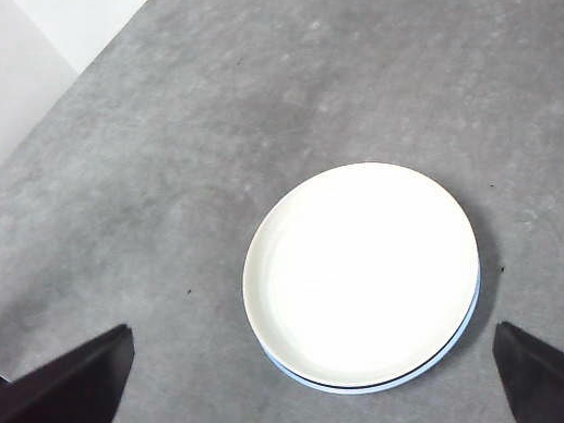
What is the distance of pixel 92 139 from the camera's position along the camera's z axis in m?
0.755

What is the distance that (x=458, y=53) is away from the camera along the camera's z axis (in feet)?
1.817

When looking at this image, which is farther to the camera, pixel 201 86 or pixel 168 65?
pixel 168 65

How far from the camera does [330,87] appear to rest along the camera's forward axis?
60.9 cm

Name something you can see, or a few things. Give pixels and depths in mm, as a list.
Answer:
- white plate (360, 270): 434 mm
- blue plate crescent (458, 334): 355 mm

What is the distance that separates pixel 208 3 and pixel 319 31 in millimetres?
273

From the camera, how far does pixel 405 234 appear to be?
436mm

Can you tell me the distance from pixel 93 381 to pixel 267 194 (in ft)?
1.450

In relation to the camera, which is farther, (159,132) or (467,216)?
(159,132)

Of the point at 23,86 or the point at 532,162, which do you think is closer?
the point at 532,162

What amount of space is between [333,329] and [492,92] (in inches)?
11.76

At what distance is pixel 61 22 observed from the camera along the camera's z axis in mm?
1403

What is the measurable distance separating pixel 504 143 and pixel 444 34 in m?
0.193

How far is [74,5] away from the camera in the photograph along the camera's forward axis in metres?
1.315

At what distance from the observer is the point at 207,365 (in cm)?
44.9

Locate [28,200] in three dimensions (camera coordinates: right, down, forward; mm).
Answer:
(-356, -16, 723)

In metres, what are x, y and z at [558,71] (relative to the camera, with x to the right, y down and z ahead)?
(0.277, -0.141, 0.484)

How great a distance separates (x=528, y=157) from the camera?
441mm
